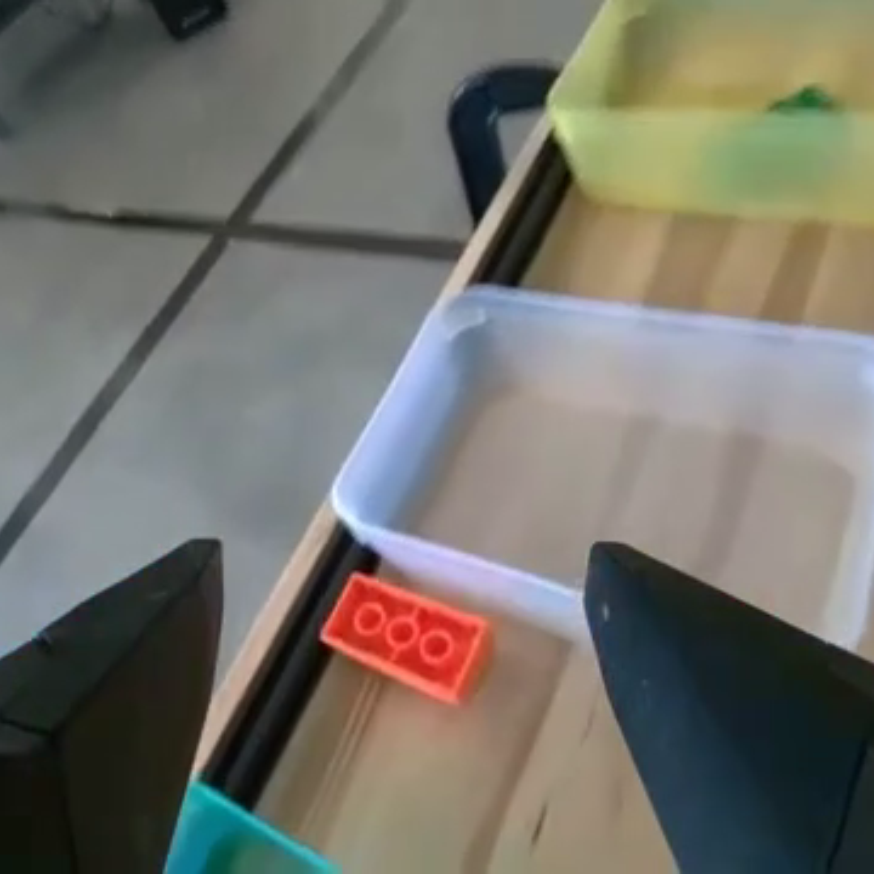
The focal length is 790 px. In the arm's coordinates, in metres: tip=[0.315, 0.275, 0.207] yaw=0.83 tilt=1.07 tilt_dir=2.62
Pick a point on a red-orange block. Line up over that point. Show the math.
Red-orange block: pixel (409, 634)
Spot straight below the gripper: (618, 872)
Offset right in the image ~ -0.065 m
Offset up in the image ~ 0.092 m
Image right, in the arm's axes = (cos(yaw), sin(yaw)) = (cos(0.83), sin(0.83)) = (0.675, 0.738)
Image up, in the arm's axes = (-sin(yaw), cos(yaw)) = (-0.738, 0.675)
Move = offset right * image right + offset up * image up = -0.065 * (0.675, 0.738) + 0.092 * (-0.738, 0.675) = (-0.112, 0.014) m
Target = tip + move = (0.315, 0.275) + (-0.112, 0.014) = (0.203, 0.289) m
Length of the move = sqrt((-0.112)**2 + 0.014**2) = 0.113 m
Lined up before the move (within 0.02 m)? 0.113 >= 0.02, so no
